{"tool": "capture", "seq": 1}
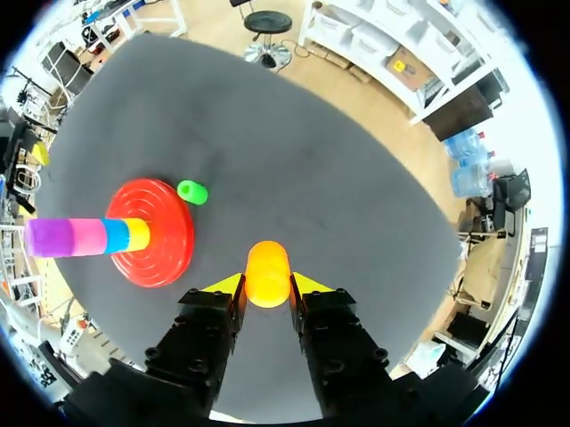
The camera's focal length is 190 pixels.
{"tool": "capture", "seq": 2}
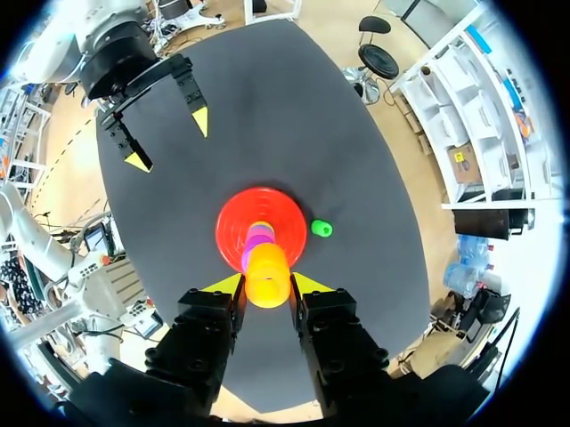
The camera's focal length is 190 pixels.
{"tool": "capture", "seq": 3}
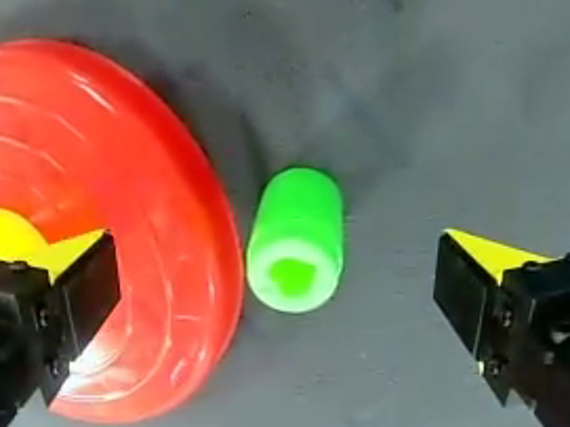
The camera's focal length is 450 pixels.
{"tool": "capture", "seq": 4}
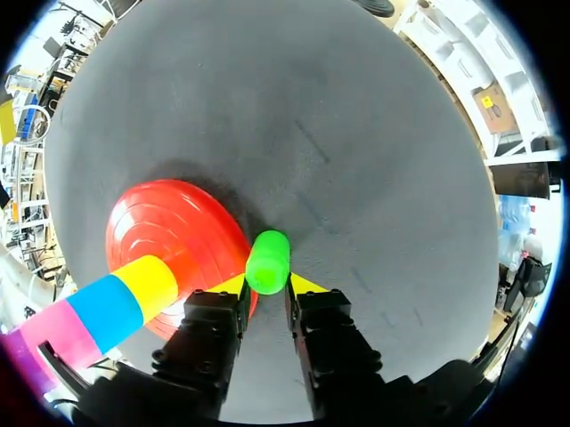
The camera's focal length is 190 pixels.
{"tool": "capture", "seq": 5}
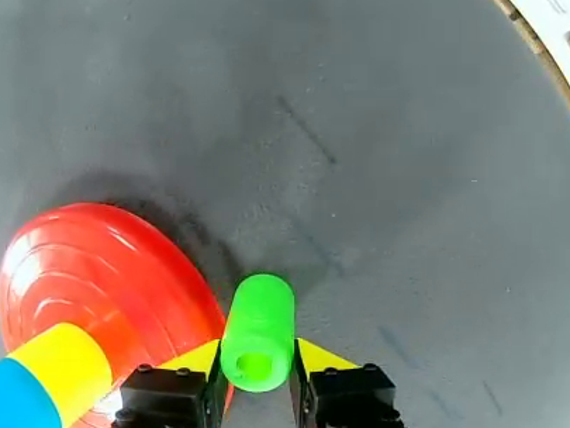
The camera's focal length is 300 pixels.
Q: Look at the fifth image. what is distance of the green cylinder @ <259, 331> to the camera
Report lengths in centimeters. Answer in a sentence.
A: It's about 8.6 cm away.
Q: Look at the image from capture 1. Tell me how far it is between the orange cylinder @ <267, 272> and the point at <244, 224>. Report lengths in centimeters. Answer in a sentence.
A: I'd say 16.5 cm.
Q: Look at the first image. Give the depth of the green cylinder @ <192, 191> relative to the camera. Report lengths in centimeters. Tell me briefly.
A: About 21.0 cm from the camera.
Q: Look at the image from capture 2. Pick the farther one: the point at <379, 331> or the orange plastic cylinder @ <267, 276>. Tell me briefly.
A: Probably the point at <379, 331>.
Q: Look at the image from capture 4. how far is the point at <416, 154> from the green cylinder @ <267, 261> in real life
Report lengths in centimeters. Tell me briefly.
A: About 14.6 cm.
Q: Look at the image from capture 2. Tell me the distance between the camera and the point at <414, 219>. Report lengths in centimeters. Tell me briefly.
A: Estimated at 37.5 cm.
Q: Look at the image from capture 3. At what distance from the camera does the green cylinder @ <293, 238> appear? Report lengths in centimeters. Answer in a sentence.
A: It's 10.6 cm away.
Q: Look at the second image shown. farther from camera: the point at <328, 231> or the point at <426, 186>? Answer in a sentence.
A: That's the point at <426, 186>.
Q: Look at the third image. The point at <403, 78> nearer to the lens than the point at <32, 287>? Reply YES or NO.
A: NO
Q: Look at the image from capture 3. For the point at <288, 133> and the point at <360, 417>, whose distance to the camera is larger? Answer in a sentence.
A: The point at <360, 417> sits farther back.
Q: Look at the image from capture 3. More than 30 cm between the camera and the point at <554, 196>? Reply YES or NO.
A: NO
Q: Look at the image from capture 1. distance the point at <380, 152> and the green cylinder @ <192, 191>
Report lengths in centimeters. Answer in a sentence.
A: That's roughly 29.8 cm.
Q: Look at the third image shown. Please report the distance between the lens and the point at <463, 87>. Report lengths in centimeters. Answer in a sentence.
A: The depth is 13.6 cm.
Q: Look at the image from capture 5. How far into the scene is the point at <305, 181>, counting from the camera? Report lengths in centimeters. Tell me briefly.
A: Estimated at 13.6 cm.
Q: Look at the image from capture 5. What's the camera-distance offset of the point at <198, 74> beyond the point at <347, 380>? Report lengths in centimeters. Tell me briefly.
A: Roughly 6.1 cm farther from the camera.
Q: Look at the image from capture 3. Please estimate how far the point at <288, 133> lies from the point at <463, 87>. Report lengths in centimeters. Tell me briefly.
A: Somewhere around 6.1 cm.
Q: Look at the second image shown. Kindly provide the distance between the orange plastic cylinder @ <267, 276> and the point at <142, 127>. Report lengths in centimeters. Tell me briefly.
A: 46.3 cm or so.
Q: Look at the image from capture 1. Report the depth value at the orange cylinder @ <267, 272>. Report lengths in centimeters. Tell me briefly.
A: 10.1 cm, roughly.
